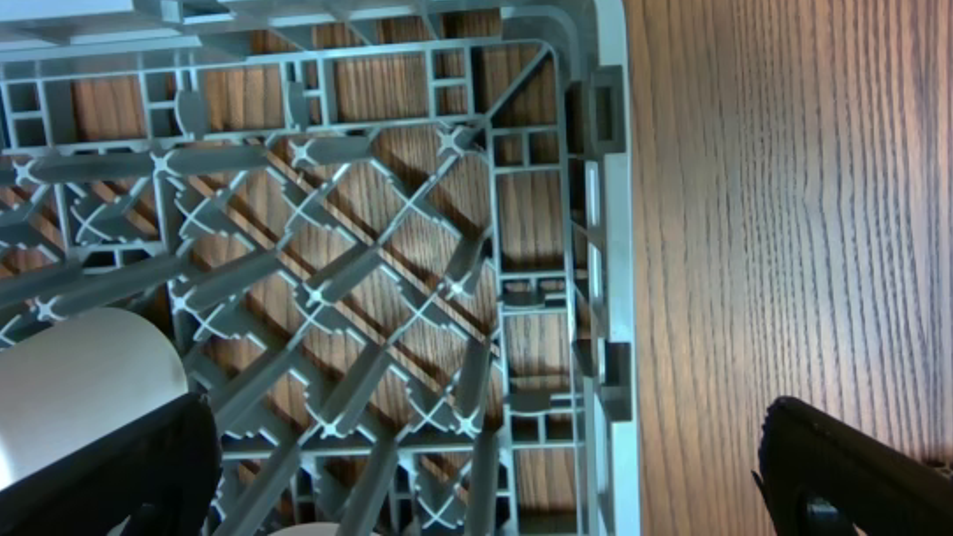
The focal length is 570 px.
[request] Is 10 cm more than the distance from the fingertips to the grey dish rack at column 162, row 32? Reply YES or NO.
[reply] NO.
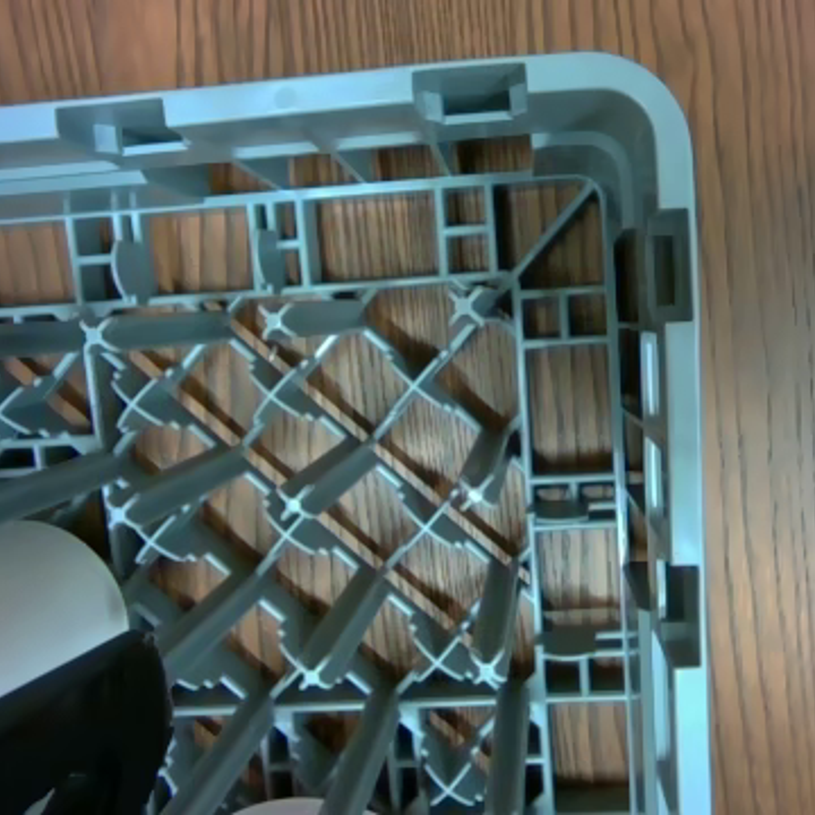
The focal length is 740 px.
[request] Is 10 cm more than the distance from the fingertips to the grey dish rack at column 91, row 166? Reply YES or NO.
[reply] NO.
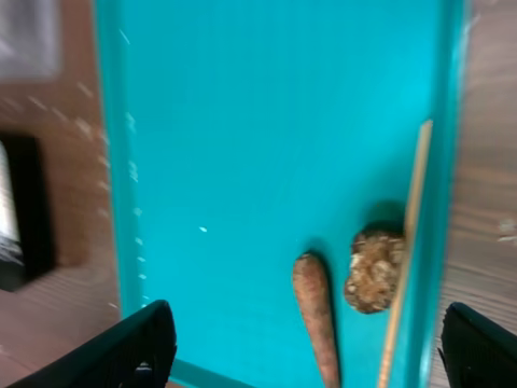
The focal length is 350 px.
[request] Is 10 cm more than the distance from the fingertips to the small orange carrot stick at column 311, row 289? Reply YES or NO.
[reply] NO.
